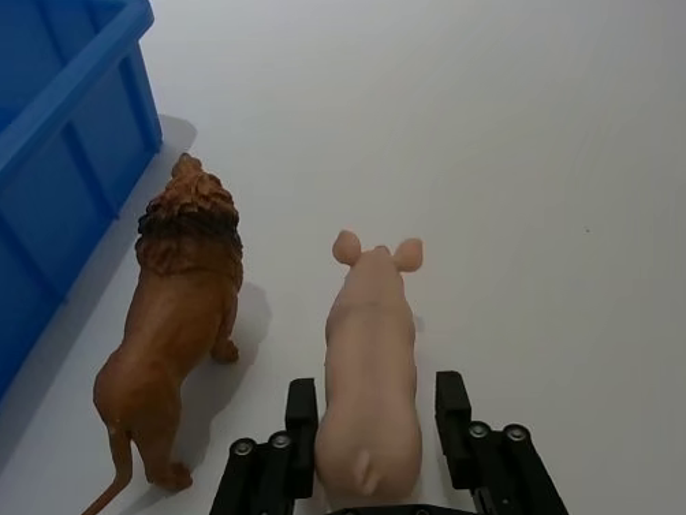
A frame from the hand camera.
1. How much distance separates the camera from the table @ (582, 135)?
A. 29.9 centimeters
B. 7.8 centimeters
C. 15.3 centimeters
A
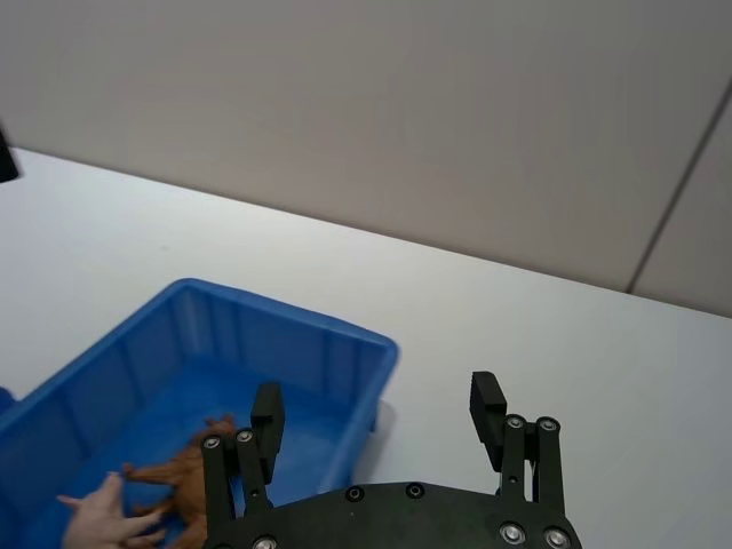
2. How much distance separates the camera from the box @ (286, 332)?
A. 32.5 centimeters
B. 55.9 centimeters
A
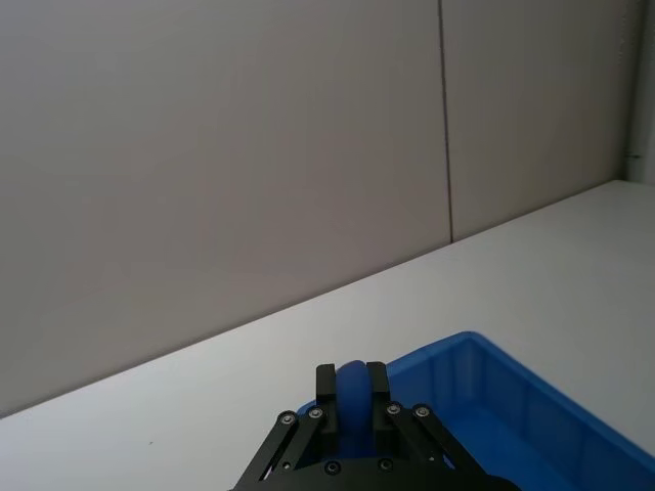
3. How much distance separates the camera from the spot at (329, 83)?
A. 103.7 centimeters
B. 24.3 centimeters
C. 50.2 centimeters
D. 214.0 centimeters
C
